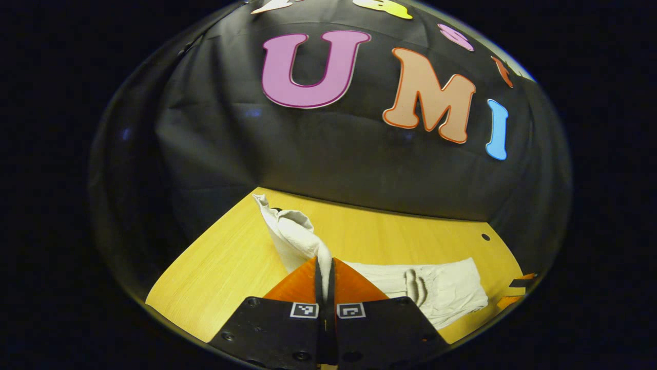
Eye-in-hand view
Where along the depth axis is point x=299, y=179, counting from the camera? ~52.7 centimeters.
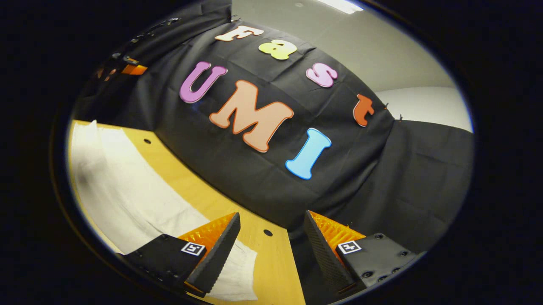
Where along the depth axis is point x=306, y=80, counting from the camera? ~65.7 centimeters.
